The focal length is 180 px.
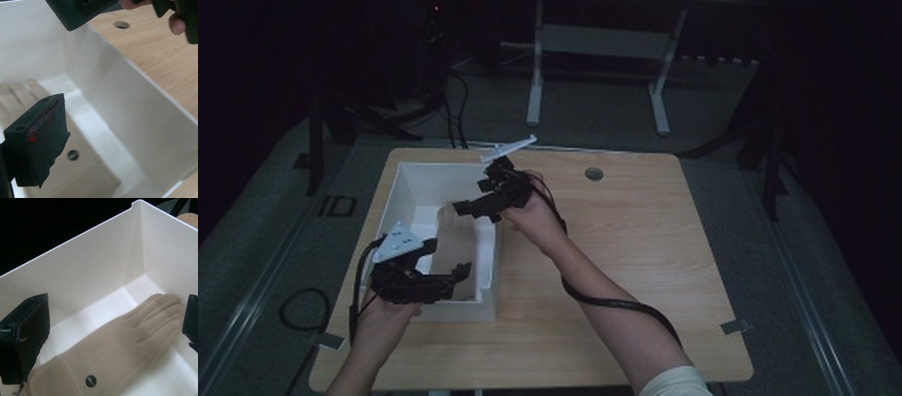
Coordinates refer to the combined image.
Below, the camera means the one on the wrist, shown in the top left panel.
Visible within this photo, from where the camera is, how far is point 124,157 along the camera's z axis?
0.259m

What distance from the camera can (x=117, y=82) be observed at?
8.77 inches

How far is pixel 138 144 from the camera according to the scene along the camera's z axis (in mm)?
233

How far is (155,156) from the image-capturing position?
8.15 inches

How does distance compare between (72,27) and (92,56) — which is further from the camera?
(92,56)

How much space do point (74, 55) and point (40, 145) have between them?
25.1 cm

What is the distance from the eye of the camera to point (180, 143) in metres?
0.163

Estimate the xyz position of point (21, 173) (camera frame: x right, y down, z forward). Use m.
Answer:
(-0.029, 0.028, 0.070)

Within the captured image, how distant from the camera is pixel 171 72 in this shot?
40.2 cm

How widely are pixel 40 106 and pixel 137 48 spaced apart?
0.415 meters

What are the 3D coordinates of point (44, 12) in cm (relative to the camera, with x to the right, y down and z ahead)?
(-7.9, -12.6, 27.1)

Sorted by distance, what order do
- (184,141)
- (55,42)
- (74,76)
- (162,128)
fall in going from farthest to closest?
(74,76) > (55,42) > (162,128) > (184,141)

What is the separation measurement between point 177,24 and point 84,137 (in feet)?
0.647

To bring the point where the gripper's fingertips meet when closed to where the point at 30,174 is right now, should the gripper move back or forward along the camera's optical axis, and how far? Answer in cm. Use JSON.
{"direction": "back", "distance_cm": 4.2}

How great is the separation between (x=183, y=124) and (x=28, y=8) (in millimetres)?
248

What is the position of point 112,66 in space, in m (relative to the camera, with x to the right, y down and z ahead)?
(0.017, -0.040, 0.219)

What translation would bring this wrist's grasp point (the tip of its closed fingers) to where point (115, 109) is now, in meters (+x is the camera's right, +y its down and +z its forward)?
(0.000, 0.007, 0.141)

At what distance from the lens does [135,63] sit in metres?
0.416

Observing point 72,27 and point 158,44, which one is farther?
point 158,44

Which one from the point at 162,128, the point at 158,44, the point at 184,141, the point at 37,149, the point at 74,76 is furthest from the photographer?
the point at 158,44

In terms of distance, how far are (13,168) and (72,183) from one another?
0.182m

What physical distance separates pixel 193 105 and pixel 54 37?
28.7 centimetres

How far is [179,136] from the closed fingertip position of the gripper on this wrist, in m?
0.077

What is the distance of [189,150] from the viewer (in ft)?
0.509

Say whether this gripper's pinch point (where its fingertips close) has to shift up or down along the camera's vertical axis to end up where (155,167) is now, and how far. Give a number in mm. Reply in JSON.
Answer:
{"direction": "down", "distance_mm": 77}

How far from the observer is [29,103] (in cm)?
28.0

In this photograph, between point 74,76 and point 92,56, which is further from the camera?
point 74,76
